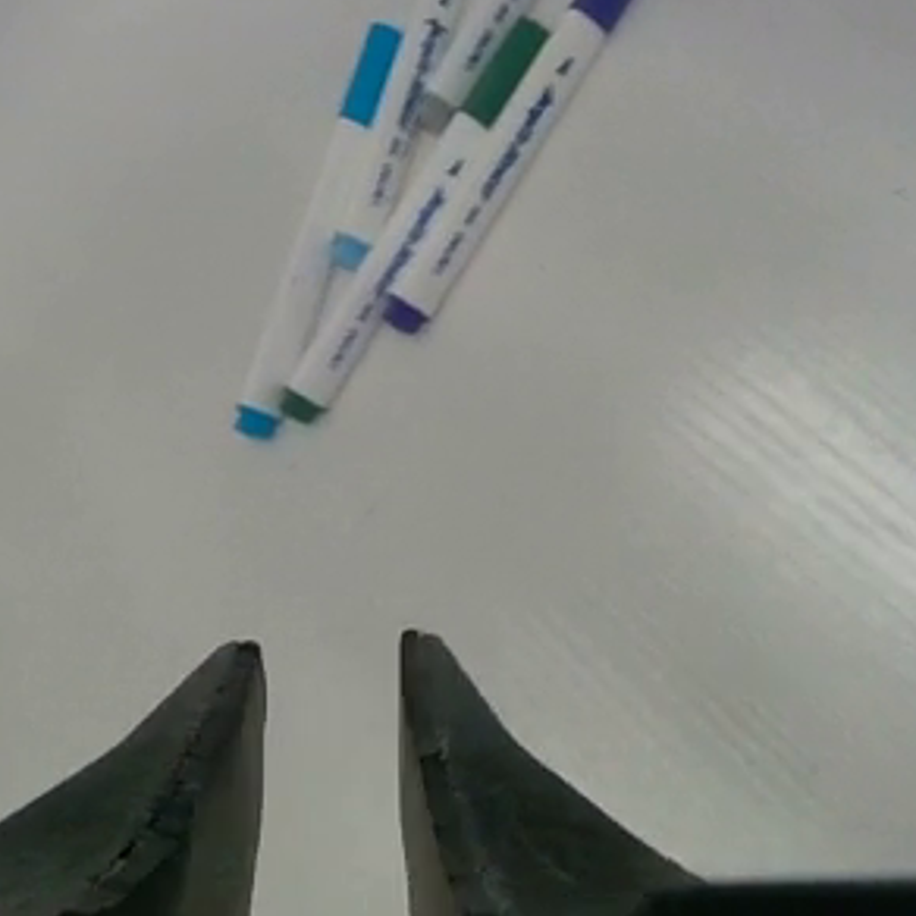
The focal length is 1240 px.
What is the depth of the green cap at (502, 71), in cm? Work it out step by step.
Physical span ≈ 2.9 cm
Edge pixels: (473, 118), (534, 23)
Span in the image = √((534 − 473)² + (118 − 23)²) = 113 px
Distance from the camera = focal length × physical span / span in the image = 1240 × 2.9 / 113 = 31.8 cm
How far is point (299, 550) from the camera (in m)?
0.329
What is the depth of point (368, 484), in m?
0.323
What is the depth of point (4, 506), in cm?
39.1
